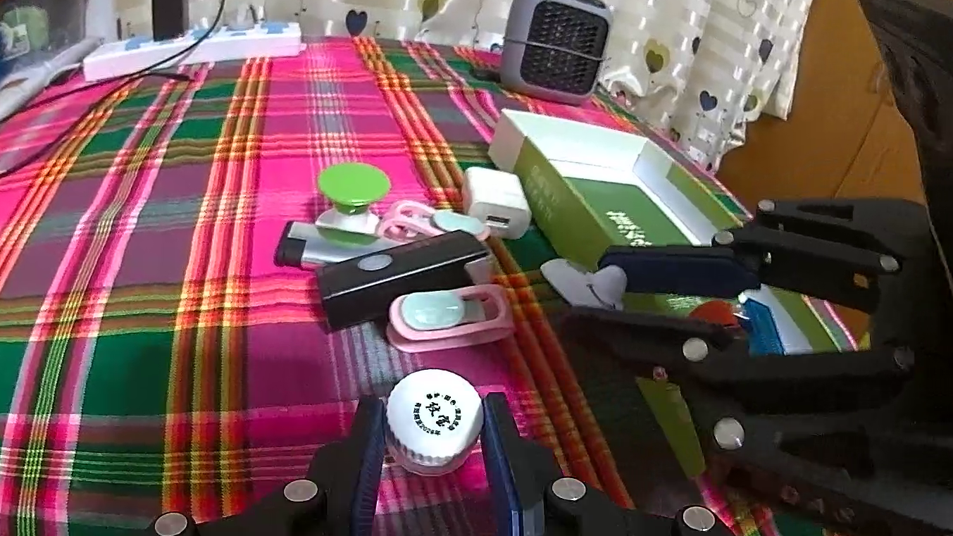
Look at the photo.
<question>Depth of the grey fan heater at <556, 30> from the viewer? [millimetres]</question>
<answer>373 mm</answer>
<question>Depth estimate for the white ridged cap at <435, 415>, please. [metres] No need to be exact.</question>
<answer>0.11 m</answer>
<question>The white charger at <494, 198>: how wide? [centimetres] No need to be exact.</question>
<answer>4 cm</answer>
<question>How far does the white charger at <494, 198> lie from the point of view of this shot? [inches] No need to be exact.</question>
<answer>9 in</answer>
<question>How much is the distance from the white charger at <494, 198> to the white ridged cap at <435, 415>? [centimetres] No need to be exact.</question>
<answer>14 cm</answer>
